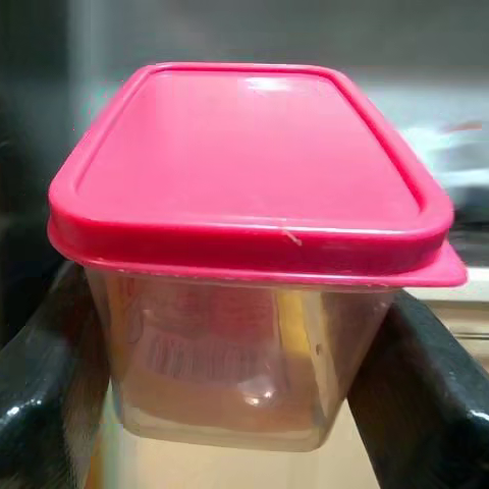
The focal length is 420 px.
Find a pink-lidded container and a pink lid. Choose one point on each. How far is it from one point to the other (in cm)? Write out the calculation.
Pink-lidded container: at (243, 209), depth ~ 5.9 cm
Pink lid: at (243, 172), depth ~ 6.9 cm
Offset across the image ~ 0.7 cm
Depth offset = 6.9 - 5.9 = 1.0 cm
Distance = sqrt(offset across the image**2 + depth offset**2) = sqrt(0.7**2 + 1.0**2) = 1.2 cm
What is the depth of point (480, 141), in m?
0.831
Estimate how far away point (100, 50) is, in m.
0.877
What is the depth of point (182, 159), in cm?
7.4
